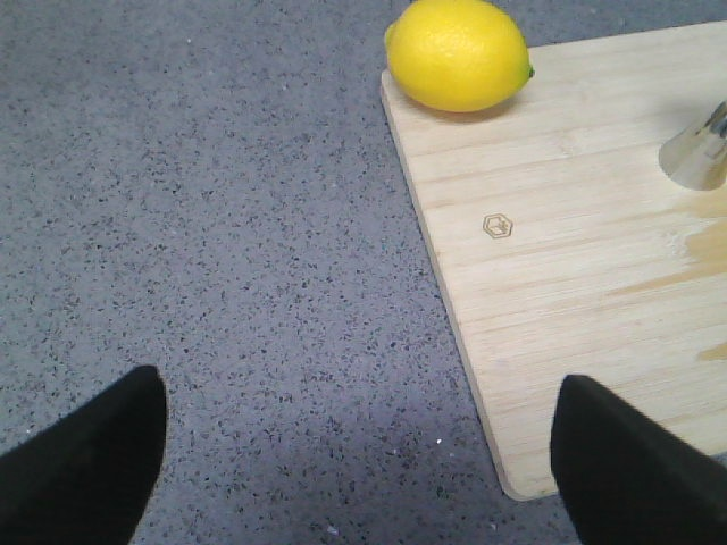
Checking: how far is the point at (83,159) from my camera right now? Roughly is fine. Estimated at 14 inches.
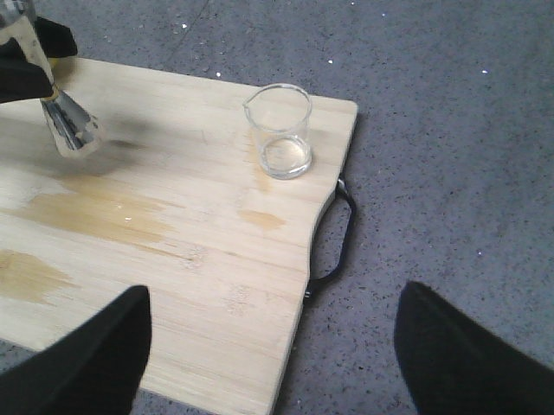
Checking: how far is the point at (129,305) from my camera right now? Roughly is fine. Estimated at 4 inches.
